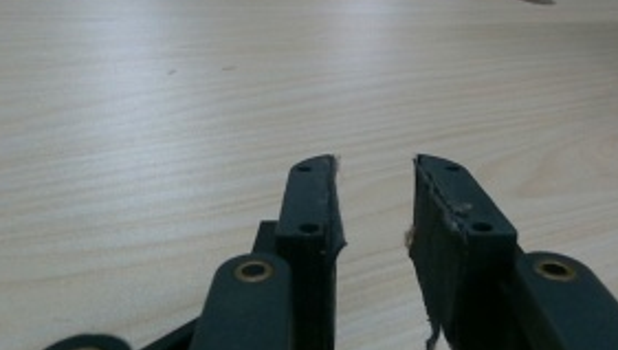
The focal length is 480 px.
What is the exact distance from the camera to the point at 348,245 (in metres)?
0.178

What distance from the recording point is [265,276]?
6.8 cm

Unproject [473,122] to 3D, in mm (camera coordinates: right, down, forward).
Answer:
(94, -30, 266)

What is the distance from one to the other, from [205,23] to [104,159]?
17.1cm

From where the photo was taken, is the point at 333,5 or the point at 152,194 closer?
the point at 152,194

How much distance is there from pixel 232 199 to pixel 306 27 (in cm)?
20.5

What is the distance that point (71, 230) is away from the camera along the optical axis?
0.171 meters

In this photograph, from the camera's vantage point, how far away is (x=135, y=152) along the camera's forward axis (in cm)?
20.9

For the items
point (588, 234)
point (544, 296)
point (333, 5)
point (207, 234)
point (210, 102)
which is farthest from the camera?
point (333, 5)

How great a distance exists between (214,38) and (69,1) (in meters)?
0.117

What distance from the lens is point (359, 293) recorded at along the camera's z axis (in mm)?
160

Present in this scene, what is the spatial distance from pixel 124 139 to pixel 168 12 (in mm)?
172

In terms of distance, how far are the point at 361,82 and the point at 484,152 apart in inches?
3.50

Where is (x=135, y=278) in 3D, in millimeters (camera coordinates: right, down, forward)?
(-55, 33, 157)

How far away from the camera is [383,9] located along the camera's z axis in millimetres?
415

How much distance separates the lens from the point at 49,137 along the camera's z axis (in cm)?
21.2

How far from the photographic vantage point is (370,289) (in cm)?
16.2

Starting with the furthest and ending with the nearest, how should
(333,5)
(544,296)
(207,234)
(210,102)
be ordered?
(333,5) > (210,102) > (207,234) > (544,296)

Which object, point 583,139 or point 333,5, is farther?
point 333,5

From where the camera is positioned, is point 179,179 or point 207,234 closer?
point 207,234

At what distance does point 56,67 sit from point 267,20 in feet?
0.501

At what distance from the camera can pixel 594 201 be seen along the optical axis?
0.216 meters

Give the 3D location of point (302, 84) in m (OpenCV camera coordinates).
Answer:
(-0.004, -0.053, 0.279)
